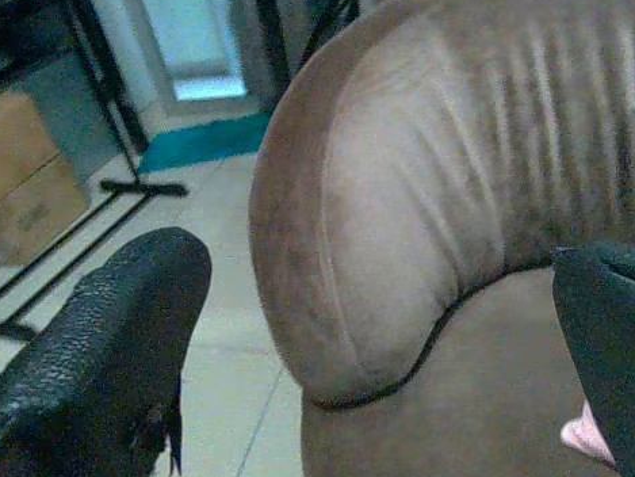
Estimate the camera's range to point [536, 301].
25.8 in.
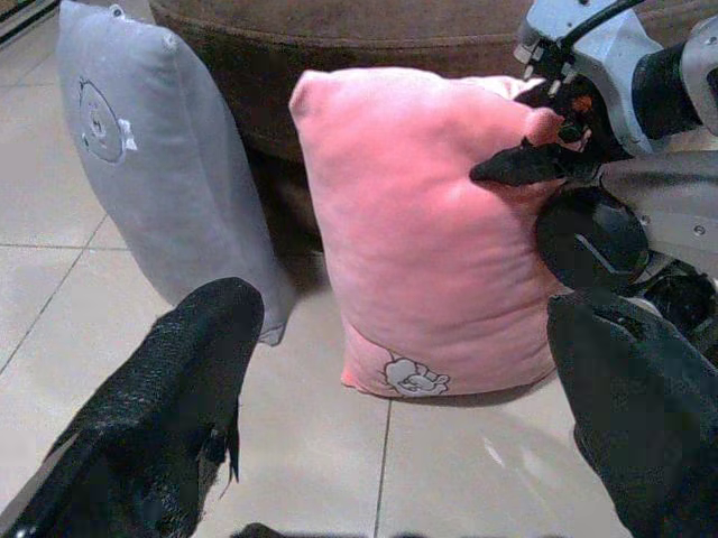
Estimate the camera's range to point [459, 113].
12.9 in.
